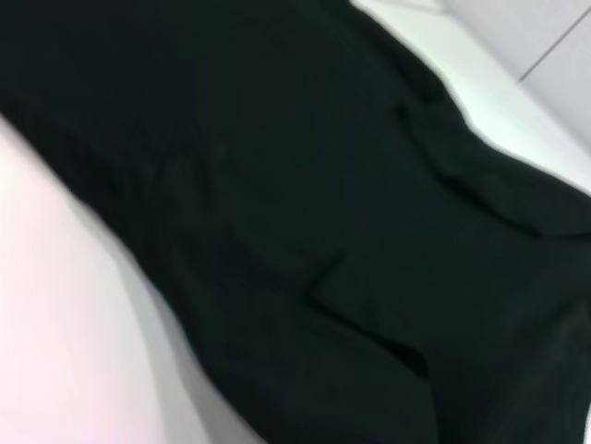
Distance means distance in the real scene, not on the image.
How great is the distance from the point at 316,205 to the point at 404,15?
1.638 ft

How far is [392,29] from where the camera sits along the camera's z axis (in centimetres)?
69.8

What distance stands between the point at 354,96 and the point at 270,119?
119 millimetres

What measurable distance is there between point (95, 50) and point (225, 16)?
0.15 metres

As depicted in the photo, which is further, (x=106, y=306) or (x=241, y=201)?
(x=241, y=201)

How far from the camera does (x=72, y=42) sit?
33.7 centimetres

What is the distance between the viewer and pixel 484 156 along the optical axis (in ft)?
1.80

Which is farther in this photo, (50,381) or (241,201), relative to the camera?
(241,201)

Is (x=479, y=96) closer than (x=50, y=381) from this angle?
No

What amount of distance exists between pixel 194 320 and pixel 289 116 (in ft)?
0.69

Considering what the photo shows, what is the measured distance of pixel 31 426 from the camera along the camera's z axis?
0.19 m

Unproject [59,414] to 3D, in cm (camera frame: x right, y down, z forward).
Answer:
(-8.0, 6.6, 19.9)

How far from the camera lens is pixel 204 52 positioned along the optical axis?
41.0cm

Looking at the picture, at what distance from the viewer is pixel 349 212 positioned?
0.38 meters

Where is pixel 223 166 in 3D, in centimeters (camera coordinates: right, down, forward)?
(-3.9, -3.5, 33.9)

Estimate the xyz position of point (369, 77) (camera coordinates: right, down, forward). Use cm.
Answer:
(7.5, -13.9, 53.0)

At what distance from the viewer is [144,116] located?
12.98 inches

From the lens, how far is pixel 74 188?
0.885 feet

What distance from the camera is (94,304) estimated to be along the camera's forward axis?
0.23 meters

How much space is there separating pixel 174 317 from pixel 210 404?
42 millimetres

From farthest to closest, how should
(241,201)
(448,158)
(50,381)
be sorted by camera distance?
(448,158) > (241,201) > (50,381)

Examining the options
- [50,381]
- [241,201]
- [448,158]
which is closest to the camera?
[50,381]

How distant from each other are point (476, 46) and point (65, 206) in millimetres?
775
